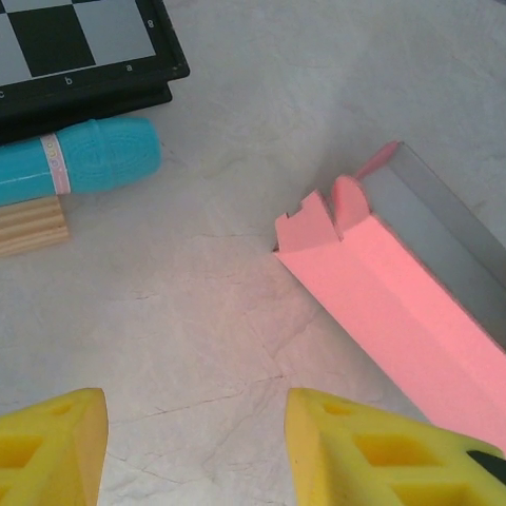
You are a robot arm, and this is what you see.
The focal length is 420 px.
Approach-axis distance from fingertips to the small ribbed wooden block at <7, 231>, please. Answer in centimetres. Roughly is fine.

The small ribbed wooden block at <7, 231> is 16 centimetres ahead.

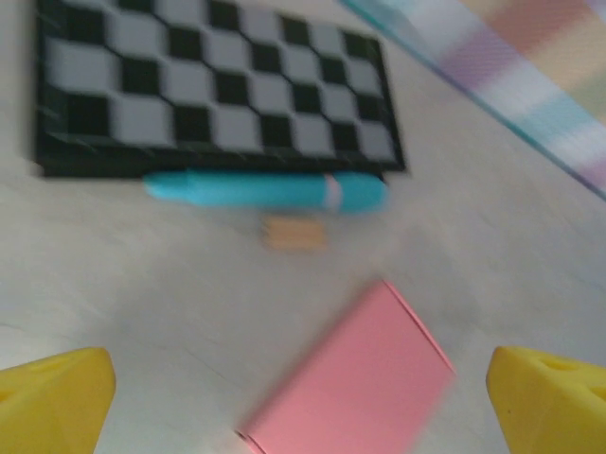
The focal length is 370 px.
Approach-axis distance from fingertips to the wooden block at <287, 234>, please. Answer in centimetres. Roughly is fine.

The wooden block at <287, 234> is 26 centimetres ahead.

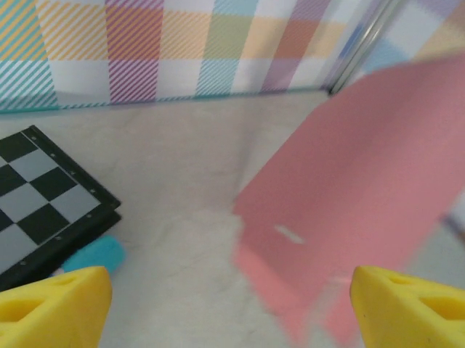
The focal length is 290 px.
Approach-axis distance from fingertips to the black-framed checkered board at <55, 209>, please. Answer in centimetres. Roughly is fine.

The black-framed checkered board at <55, 209> is 22 centimetres ahead.

